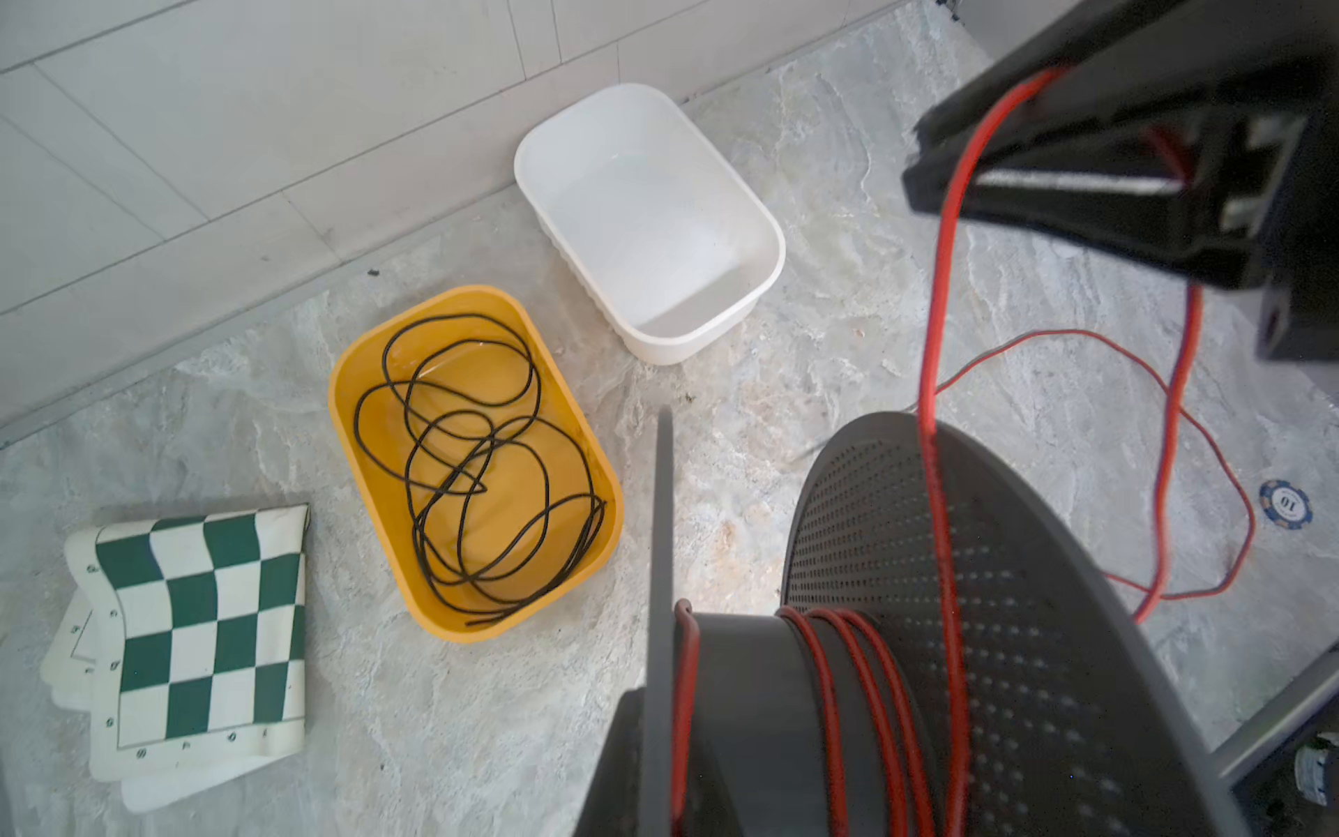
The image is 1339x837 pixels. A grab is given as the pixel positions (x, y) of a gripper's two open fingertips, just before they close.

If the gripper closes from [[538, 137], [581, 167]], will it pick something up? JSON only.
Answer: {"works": true}

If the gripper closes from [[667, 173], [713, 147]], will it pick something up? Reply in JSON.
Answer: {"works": true}

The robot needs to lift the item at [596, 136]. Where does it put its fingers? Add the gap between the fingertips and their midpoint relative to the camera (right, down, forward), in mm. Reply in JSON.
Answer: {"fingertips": [[539, 268], [580, 237]], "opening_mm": 47, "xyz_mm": [-79, -164, 425]}

